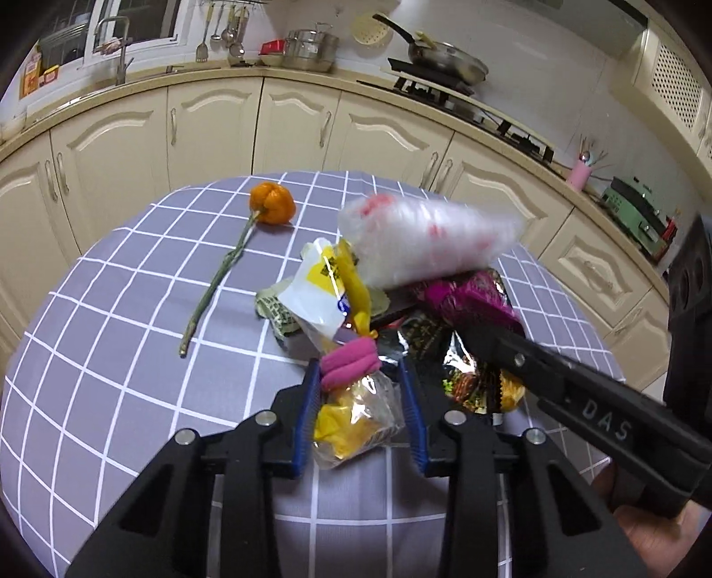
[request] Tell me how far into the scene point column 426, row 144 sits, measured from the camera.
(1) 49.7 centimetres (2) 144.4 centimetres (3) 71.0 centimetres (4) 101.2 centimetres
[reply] 3
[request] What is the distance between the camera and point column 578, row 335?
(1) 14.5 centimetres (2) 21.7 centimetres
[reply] 2
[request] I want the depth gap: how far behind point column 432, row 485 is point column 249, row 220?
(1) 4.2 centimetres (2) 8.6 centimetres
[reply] 2
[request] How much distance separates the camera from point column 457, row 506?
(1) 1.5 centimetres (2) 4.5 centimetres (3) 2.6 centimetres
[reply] 2
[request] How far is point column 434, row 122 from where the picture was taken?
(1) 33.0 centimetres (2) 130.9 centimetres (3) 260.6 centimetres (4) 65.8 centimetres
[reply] 4
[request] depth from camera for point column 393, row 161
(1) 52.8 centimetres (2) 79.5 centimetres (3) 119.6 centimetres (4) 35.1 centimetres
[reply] 2
